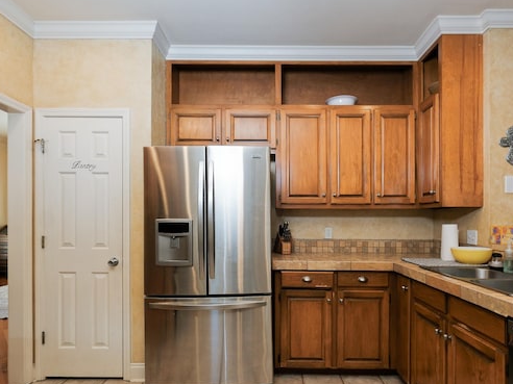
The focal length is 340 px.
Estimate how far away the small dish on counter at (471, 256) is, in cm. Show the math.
Edges: (451, 254), (492, 254)
True size ≈ 28.2 cm
Apparent size = 492 − 451 = 41 px
Depth = focal length × true size ÷ apparent size = 340 × 28.2 ÷ 41 = 233.9 cm
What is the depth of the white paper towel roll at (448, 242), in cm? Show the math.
Edges: (450, 223), (448, 261)
True size ≈ 29.2 cm
Apparent size = √((450 − 448)² + (261 − 223)²) = 38 px
Depth = focal length × true size ÷ apparent size = 340 × 29.2 ÷ 38 = 261.3 cm
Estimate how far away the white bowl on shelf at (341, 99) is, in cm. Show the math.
Edges: (326, 100), (357, 100)
True size ≈ 27.7 cm
Apparent size = 357 − 326 = 31 px
Depth = focal length × true size ÷ apparent size = 340 × 27.7 ÷ 31 = 303.8 cm
